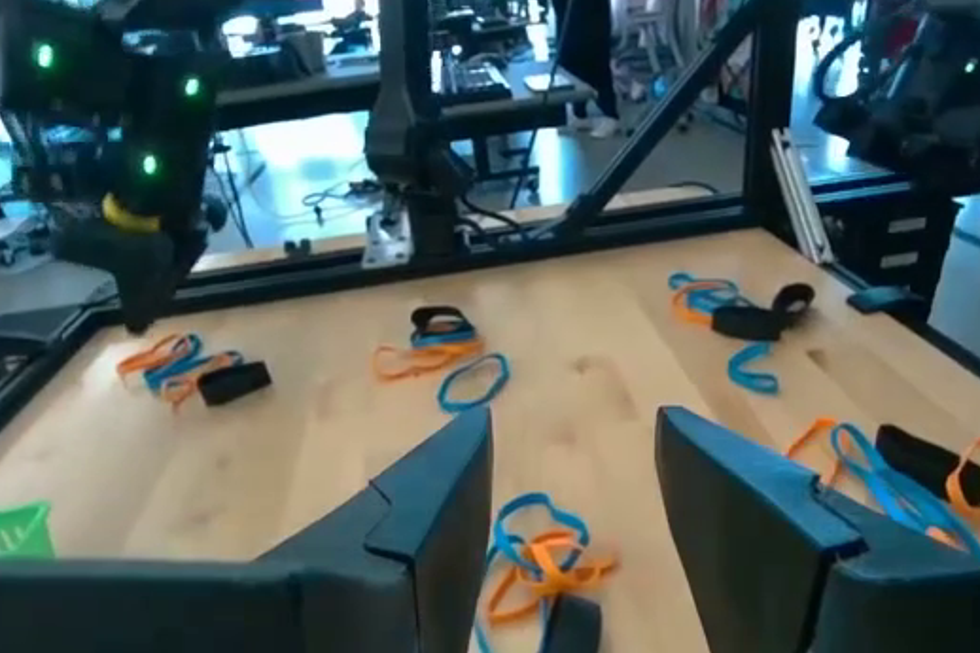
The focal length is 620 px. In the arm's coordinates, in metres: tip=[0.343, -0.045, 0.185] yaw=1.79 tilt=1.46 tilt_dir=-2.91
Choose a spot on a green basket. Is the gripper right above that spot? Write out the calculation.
Green basket: pixel (6, 532)
Where the gripper would land: below the image
Error right in the image ≈ -0.292 m
Error up in the image ≈ 0.144 m
Image right, in the arm's axes = (cos(yaw), sin(yaw)) = (cos(1.79), sin(1.79)) = (-0.217, 0.976)
Image up, in the arm's axes = (-sin(yaw), cos(yaw)) = (-0.976, -0.217)
Move = error right × image right + error up × image up = -0.292 × (-0.217, 0.976) + 0.144 × (-0.976, -0.217) = (-0.077, -0.316) m
New position = tip + move = (0.343, -0.045) + (-0.077, -0.316) = (0.266, -0.361) m
Distance to move = √((-0.077)² + (-0.316)²) = 0.325 m
Lined up (within 0.02 m)? 0.325 ≥ 0.02, so no
